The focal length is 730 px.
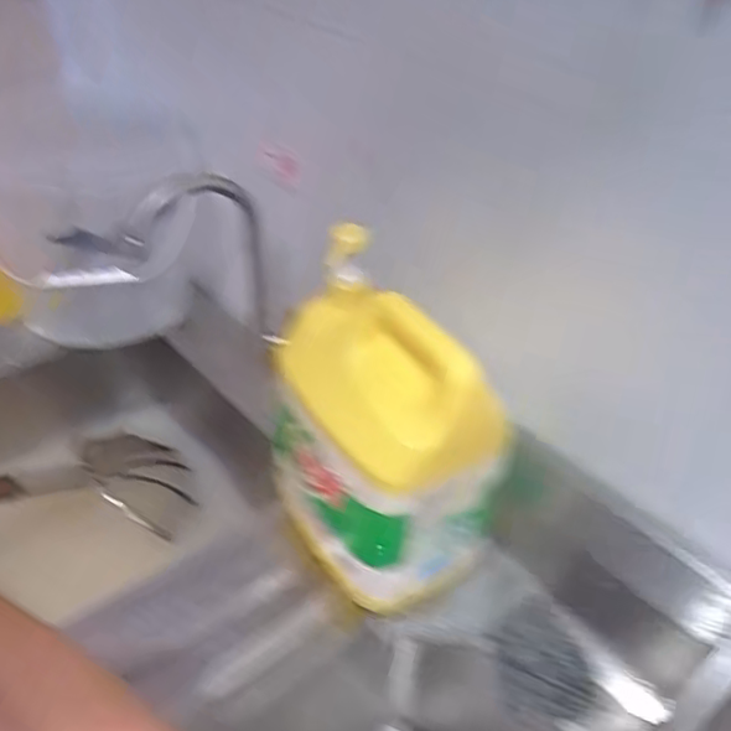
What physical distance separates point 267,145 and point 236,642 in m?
0.57

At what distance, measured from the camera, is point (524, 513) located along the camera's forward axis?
24.94 inches

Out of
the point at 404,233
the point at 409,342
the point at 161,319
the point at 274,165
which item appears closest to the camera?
the point at 409,342

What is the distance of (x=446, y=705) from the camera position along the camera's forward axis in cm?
78.1

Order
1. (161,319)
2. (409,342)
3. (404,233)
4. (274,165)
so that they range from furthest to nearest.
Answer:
(161,319) → (274,165) → (404,233) → (409,342)

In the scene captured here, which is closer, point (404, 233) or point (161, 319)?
point (404, 233)

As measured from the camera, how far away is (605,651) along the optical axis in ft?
2.05

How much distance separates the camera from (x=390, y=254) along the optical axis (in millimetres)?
808

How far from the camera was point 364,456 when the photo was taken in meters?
0.55

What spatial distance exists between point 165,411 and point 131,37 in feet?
1.76

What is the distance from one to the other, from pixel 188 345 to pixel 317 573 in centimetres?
42.3

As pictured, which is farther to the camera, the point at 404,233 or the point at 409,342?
the point at 404,233

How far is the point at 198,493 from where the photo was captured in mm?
998

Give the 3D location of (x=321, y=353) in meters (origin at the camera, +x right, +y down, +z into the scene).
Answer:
(-0.037, -0.010, 0.621)

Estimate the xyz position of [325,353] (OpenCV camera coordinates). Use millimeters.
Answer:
(-34, -10, 619)

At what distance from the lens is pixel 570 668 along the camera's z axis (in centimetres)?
60.9

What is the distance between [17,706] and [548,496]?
16.57 inches

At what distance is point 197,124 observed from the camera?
98.3 cm

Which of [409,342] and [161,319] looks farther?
[161,319]

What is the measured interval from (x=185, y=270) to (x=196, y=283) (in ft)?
0.08

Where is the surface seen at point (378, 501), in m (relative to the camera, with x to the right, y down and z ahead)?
(0.010, 0.104, 0.559)

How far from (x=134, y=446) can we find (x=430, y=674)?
53.9 centimetres

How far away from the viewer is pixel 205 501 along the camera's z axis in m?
0.99
